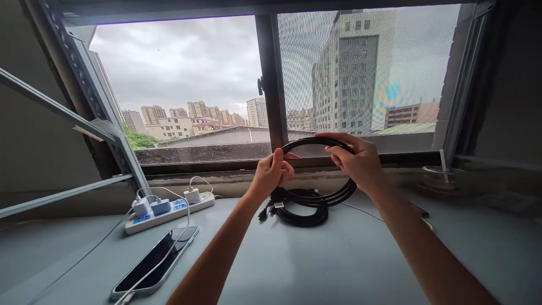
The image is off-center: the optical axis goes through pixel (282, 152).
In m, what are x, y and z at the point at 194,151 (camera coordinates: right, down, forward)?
(-0.393, -0.003, 0.599)

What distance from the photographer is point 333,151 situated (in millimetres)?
186

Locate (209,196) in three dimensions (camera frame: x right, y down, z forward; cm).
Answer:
(-27.6, 22.2, 50.7)

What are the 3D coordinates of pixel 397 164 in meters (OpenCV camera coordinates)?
(0.480, 0.070, 0.561)

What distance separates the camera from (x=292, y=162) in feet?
2.01

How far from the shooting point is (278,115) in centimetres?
50.8

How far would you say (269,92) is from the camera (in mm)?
485

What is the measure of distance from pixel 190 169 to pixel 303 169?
0.83 metres

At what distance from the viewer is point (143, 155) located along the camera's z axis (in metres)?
0.61

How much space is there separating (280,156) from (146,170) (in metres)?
1.27

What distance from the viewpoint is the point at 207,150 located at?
1.959ft

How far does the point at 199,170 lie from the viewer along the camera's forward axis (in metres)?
0.96

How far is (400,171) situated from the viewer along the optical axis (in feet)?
1.73

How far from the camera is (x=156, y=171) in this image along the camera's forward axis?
0.99 m
